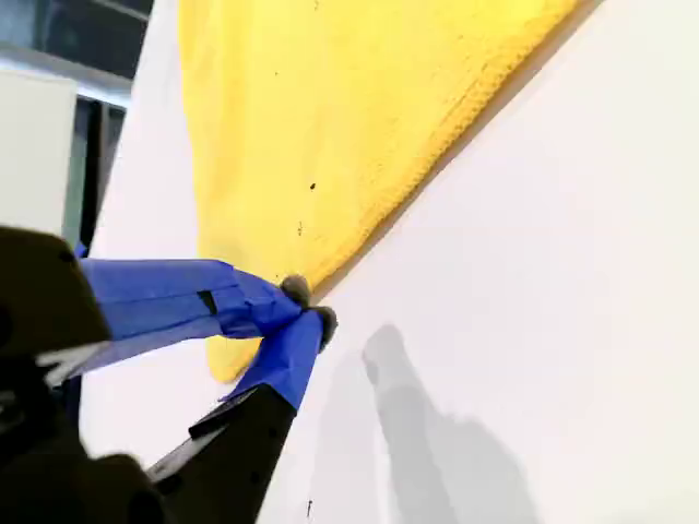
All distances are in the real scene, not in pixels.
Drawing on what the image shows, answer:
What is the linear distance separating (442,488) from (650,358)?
64mm

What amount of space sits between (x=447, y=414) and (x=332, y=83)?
0.133m

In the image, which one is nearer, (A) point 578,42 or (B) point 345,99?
(A) point 578,42

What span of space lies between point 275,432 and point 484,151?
0.089 meters

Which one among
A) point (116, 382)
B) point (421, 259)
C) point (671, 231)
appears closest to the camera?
point (671, 231)

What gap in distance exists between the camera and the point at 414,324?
14.7 cm

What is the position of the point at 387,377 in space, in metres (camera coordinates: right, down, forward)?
(0.011, 0.036, 0.154)

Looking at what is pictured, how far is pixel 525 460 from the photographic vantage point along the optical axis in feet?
0.369

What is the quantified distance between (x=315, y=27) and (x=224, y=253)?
0.132 m

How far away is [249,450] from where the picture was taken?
0.089 meters

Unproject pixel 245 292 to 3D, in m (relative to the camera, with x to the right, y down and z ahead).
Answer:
(-0.024, 0.007, 0.111)

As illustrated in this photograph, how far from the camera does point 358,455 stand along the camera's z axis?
16.1 cm

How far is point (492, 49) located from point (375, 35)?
0.060 m

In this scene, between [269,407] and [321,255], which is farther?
[321,255]

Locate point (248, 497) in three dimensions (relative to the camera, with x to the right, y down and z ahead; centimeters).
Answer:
(-1.8, 4.0, 8.3)

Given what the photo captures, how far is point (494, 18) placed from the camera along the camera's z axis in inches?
4.99

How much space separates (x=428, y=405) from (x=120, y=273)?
90 mm

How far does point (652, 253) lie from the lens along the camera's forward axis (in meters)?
0.096

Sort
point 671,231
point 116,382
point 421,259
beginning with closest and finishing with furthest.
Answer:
1. point 671,231
2. point 421,259
3. point 116,382

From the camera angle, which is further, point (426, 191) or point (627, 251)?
point (426, 191)

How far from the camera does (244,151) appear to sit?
0.271 meters

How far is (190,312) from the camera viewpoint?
0.094 metres

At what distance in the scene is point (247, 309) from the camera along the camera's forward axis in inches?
4.32
